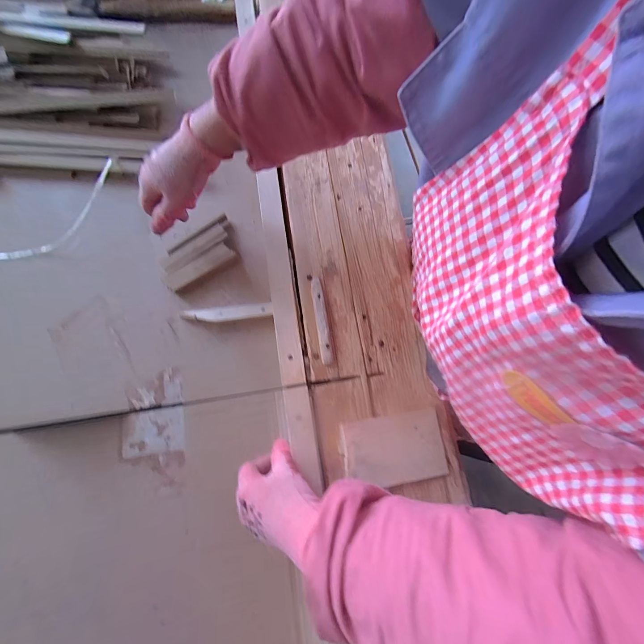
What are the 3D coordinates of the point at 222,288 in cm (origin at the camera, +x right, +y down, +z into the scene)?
(-14.9, -5.0, 44.7)

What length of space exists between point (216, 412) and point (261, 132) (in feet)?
1.140

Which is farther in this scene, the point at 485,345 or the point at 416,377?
the point at 416,377

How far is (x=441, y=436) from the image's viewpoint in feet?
1.291

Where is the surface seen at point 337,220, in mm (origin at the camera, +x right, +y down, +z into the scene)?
(24, -154, 455)

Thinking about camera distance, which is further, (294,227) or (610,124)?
(294,227)

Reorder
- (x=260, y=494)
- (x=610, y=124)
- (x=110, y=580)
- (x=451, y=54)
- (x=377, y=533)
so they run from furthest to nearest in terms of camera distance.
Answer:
(x=110, y=580), (x=260, y=494), (x=377, y=533), (x=451, y=54), (x=610, y=124)

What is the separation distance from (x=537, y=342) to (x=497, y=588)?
15.4cm

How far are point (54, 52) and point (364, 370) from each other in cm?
65.7

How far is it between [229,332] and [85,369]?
207mm

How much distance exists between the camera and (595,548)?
170 millimetres

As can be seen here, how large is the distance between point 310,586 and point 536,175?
1.053 feet

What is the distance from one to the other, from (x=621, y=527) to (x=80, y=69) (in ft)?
2.567

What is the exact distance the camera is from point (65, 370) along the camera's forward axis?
42.5cm

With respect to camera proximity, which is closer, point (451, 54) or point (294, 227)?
point (451, 54)

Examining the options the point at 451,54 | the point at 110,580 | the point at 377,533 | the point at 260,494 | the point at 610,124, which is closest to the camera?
the point at 610,124

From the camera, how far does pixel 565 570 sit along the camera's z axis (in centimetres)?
17.1

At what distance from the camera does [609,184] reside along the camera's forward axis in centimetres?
11.7

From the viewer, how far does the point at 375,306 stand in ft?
1.404

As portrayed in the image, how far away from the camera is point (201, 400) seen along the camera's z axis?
41.8 cm

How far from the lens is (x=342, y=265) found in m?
0.436

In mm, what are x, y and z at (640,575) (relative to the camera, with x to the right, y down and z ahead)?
(159, 127, 151)

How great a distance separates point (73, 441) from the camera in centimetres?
40.6
